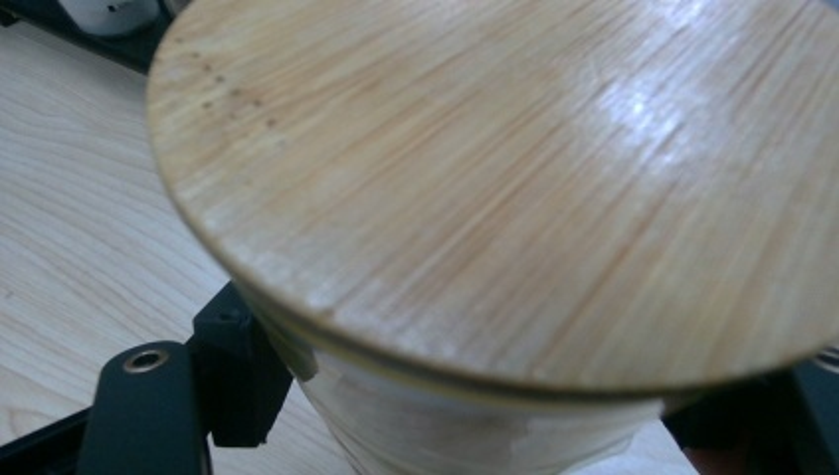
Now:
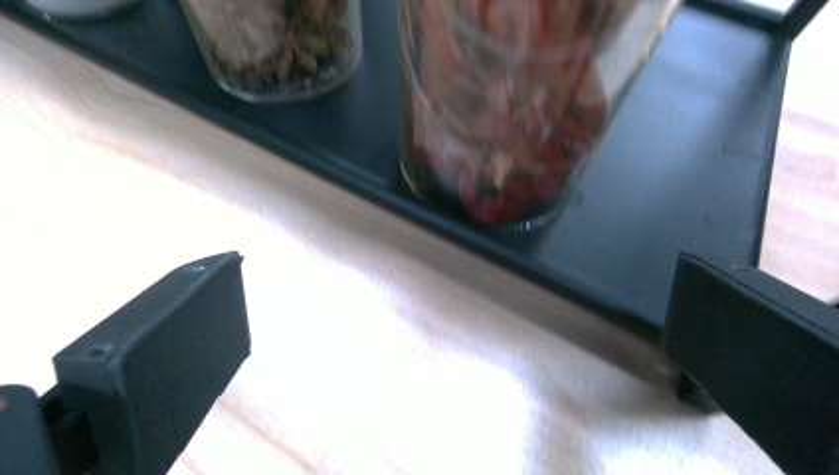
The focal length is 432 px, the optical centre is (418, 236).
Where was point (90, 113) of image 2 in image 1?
[122, 94]
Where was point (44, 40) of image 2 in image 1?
[91, 53]
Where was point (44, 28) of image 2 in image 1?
[93, 44]
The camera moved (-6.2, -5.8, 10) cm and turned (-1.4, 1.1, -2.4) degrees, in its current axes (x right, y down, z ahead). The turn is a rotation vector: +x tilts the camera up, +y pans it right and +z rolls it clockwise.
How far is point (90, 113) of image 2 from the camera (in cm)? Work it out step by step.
Match in image 1: (122, 94)
Lens distortion: small
With the camera's turn undone = (122, 94) rotated by (1.4, -1.1, 2.4) degrees = (114, 67)
Parallax in y = 67 - 113 = -46 px
Pixels from centre = 67 - 236 = -169 px
Depth = (focal length * move down - pixels from centre * move ahead) / parallax = (432 * (-5.8) - (-169) * 10) / (-46) = (-2505.6 - (-1690)) / (-46) = -815.6 / (-46) = 17.7 cm
